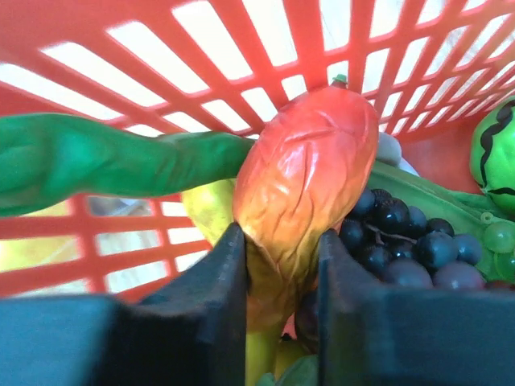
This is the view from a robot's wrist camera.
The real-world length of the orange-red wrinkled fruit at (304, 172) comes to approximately 0.08 metres.
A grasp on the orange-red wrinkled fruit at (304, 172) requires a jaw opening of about 0.04 metres.
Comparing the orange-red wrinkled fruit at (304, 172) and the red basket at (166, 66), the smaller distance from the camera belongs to the red basket.
